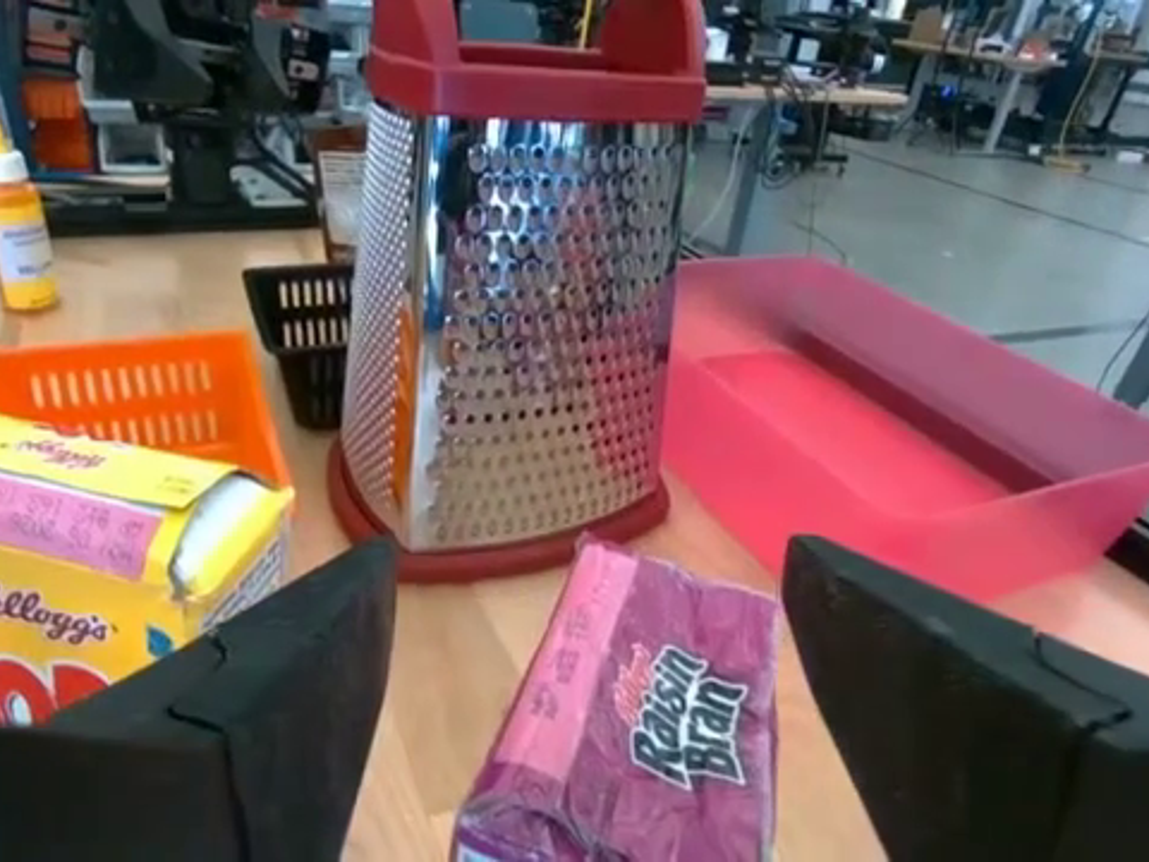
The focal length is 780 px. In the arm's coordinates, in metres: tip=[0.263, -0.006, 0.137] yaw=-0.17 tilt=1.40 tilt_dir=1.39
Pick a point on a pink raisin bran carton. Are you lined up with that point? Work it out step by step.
Pink raisin bran carton: at (630, 774)
Where the gripper would land if it went straight down: (574, 683)
Error right in the image ≈ 0.007 m
Error up in the image ≈ -0.016 m
Image right, in the arm's axes = (cos(yaw), sin(yaw)) = (cos(-0.17), sin(-0.17)) = (0.986, -0.169)
Image up, in the arm's axes = (-sin(yaw), cos(yaw)) = (0.169, 0.986)
Move = error right * image right + error up * image up = 0.007 * (0.986, -0.169) + (-0.016) * (0.169, 0.986) = (0.004, -0.017) m
Target = tip + move = (0.263, -0.006) + (0.004, -0.017) = (0.267, -0.023) m
Length of the move = sqrt(0.004^2 + (-0.017)^2) = 0.017 m
Lined up (within 0.02 m)? 0.017 < 0.02, so yes
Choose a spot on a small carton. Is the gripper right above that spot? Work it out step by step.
Small carton: at (61, 549)
Where the gripper would land if it went straight down: (574, 683)
Error right in the image ≈ -0.091 m
Error up in the image ≈ 0.024 m
Image right, in the arm's axes = (cos(yaw), sin(yaw)) = (cos(-0.17), sin(-0.17)) = (0.986, -0.169)
Image up, in the arm's axes = (-sin(yaw), cos(yaw)) = (0.169, 0.986)
Move = error right * image right + error up * image up = -0.091 * (0.986, -0.169) + 0.024 * (0.169, 0.986) = (-0.086, 0.039) m
Target = tip + move = (0.263, -0.006) + (-0.086, 0.039) = (0.177, 0.033) m
Length of the move = sqrt((-0.086)^2 + 0.039^2) = 0.094 m
Lined up (within 0.02 m)? 0.094 >= 0.02, so no
